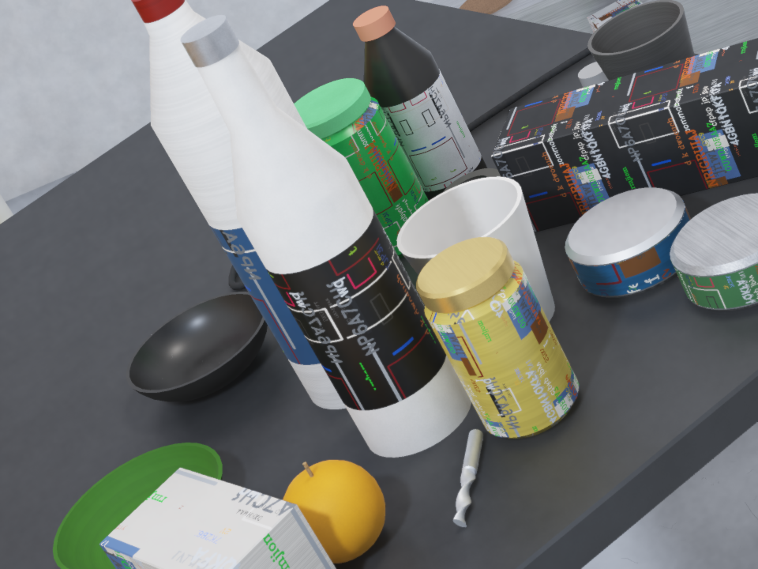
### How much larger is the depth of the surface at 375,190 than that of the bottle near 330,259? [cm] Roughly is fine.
27

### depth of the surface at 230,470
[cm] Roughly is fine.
121

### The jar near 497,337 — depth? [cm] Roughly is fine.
105

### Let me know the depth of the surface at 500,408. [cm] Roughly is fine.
107

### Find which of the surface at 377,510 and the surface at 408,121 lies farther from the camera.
surface at 408,121

